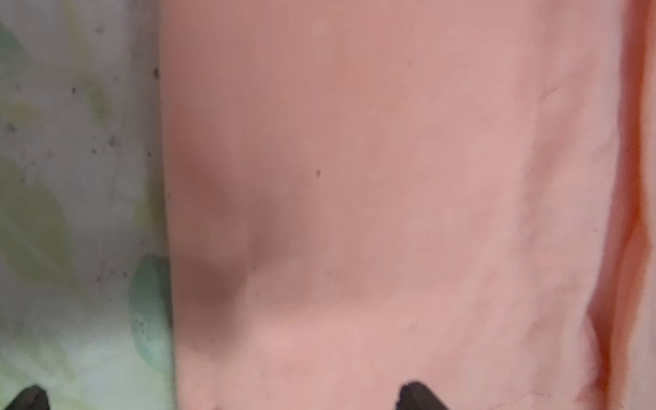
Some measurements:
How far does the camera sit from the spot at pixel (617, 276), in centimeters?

That's 18.8 centimeters.

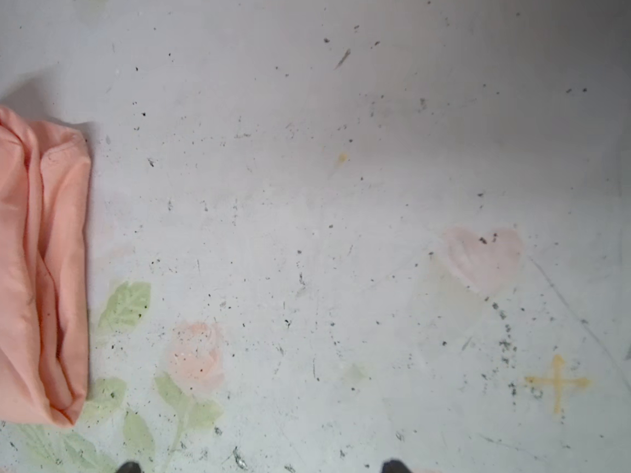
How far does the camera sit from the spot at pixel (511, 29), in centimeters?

That's 20.1 centimeters.

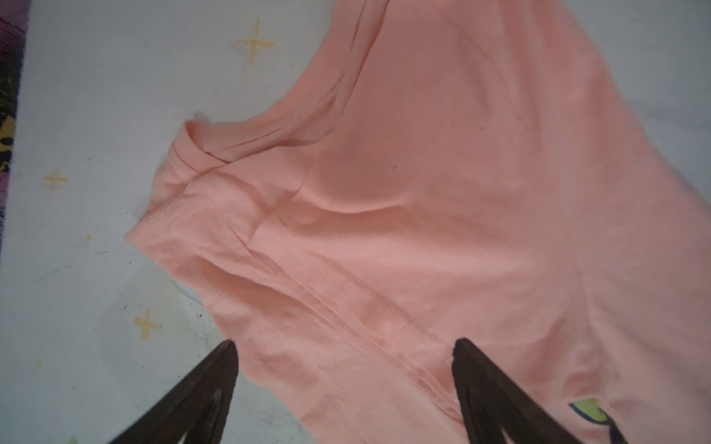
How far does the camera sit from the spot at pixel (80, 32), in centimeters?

That's 19.8 centimeters.

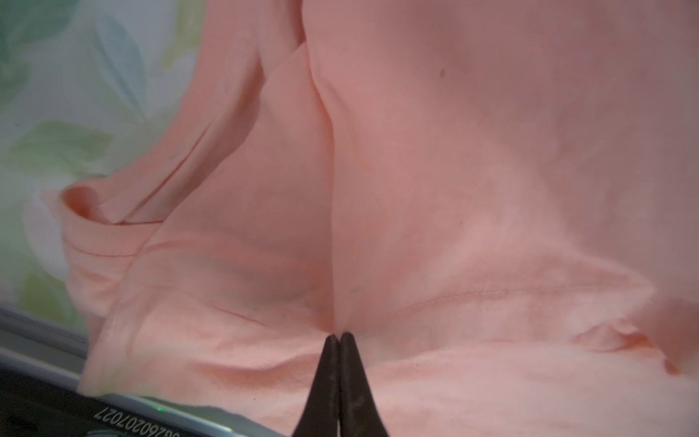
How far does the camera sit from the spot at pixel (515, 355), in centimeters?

That's 10.7 centimeters.

